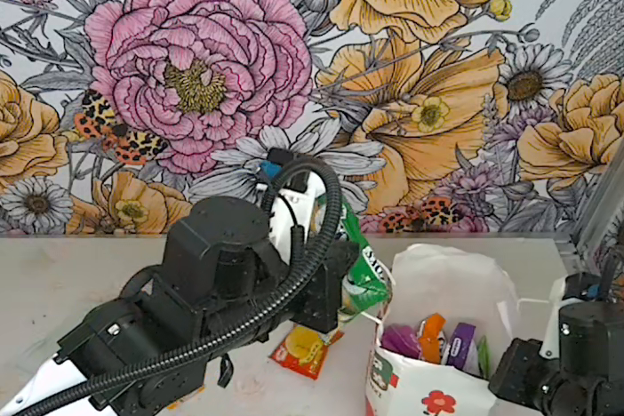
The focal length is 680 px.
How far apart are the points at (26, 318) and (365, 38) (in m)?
0.687
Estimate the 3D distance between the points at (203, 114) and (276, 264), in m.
0.587
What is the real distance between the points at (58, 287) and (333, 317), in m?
0.715
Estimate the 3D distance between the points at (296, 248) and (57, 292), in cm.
69.0
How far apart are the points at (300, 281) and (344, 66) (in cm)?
71.4
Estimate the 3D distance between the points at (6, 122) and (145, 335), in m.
0.732
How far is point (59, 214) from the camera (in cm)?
122.8
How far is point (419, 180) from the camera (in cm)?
118.3
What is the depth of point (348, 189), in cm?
119.6
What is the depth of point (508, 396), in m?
0.691
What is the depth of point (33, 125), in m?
1.079
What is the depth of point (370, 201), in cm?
121.7
